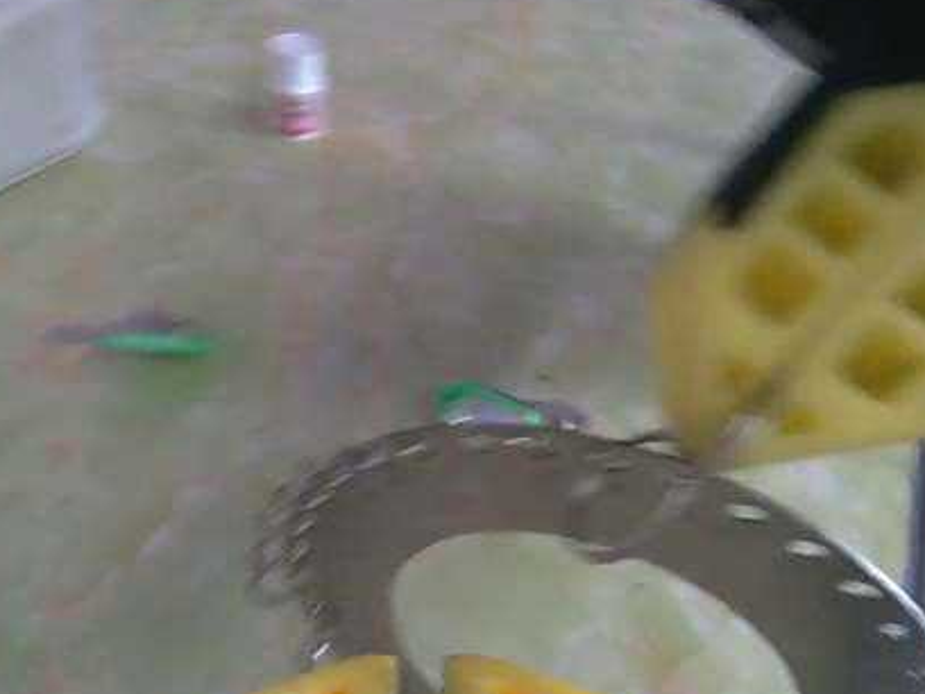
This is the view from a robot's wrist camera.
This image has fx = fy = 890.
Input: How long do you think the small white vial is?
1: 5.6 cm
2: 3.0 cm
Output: 1
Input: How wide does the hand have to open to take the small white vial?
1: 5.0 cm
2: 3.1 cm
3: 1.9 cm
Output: 2
